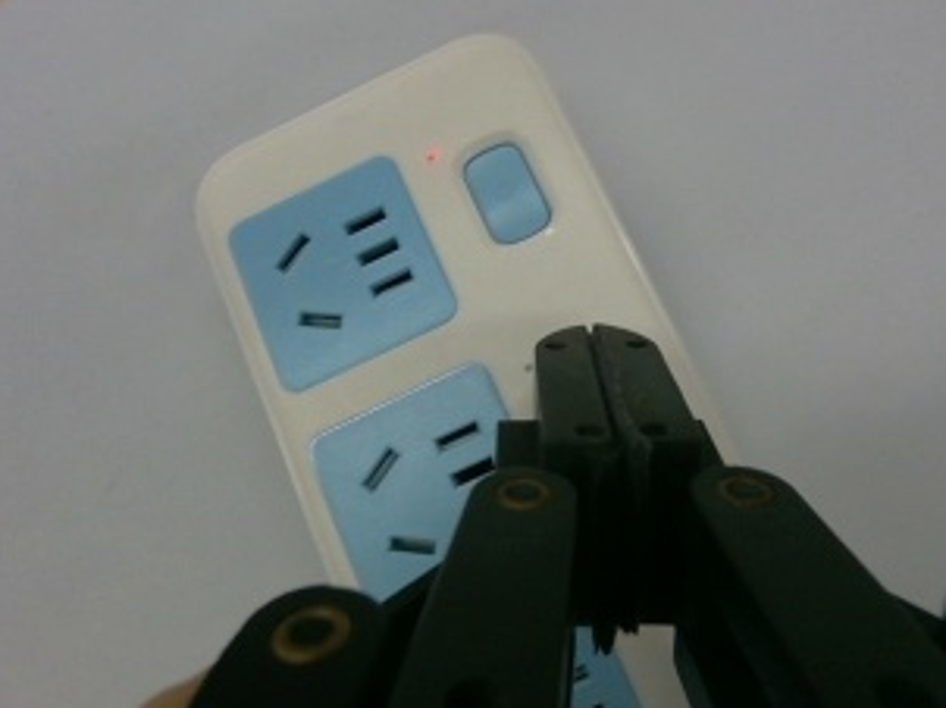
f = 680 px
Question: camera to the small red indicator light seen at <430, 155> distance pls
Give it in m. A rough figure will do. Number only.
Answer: 0.12

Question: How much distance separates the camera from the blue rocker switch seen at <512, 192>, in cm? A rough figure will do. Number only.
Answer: 12

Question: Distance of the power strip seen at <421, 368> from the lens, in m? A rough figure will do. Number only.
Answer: 0.12

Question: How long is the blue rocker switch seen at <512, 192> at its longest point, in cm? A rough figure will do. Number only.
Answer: 2

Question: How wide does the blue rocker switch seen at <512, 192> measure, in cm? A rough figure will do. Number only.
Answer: 1

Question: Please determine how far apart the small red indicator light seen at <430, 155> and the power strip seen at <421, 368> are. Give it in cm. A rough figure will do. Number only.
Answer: 4

